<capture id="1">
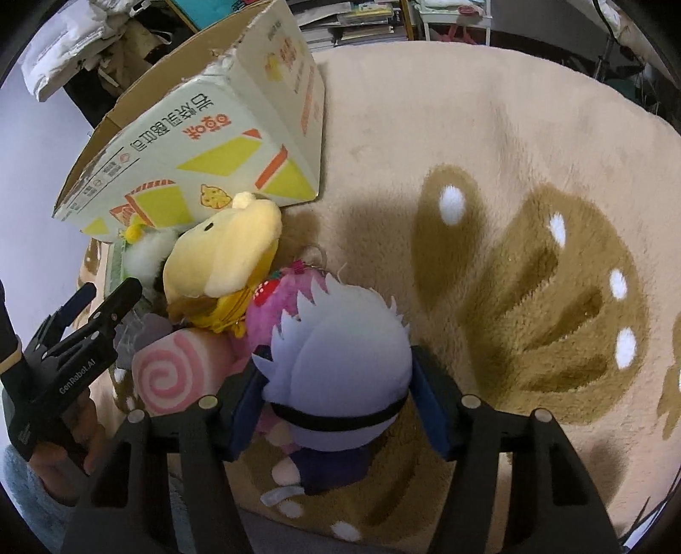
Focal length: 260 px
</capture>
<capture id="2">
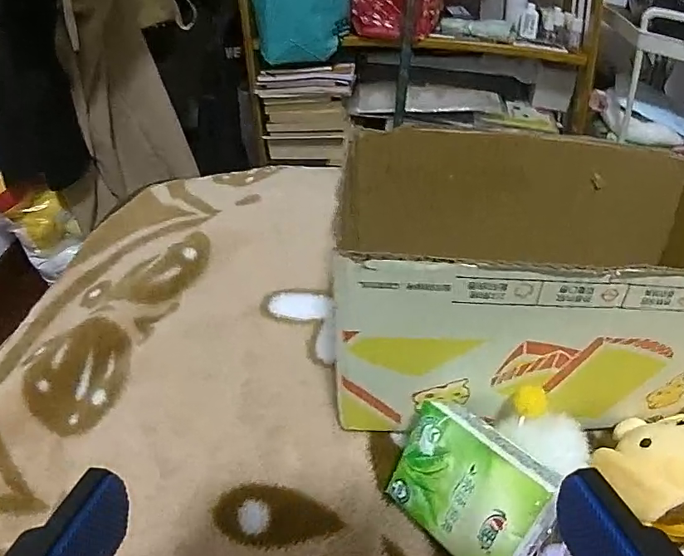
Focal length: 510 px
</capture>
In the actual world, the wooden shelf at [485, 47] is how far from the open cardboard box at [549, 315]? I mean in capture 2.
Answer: I get 84.9 cm.
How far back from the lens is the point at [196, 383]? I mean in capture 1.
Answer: 12.4 cm, roughly.
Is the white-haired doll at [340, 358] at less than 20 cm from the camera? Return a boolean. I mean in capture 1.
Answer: true
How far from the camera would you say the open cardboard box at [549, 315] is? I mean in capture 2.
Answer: Approximately 20.4 cm.
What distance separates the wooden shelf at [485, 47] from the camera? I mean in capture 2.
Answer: Estimated at 89.1 cm.
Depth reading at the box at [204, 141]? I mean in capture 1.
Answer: Depth: 10.4 cm.
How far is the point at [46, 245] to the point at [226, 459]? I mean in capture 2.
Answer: approx 94.7 cm
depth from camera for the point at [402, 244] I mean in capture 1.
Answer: About 15.5 cm.
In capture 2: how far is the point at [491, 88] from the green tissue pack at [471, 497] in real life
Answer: ~99.1 cm
